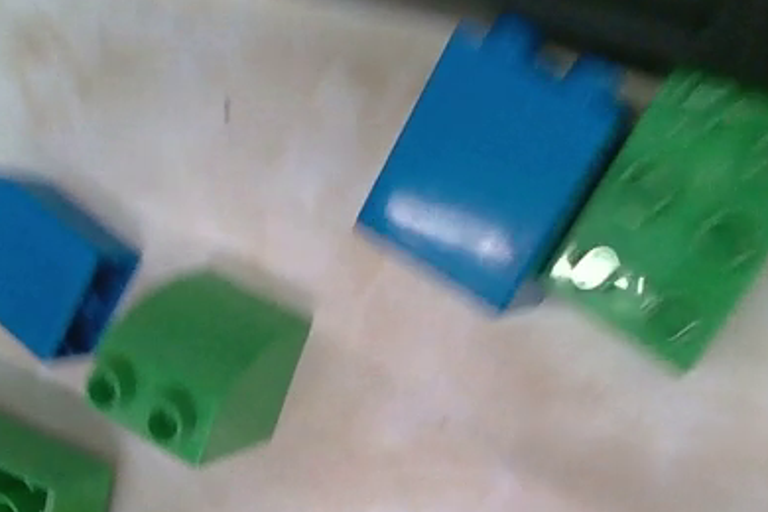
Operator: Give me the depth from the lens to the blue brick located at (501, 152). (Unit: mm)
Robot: ~130 millimetres
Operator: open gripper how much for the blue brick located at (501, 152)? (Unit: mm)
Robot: ~33 millimetres
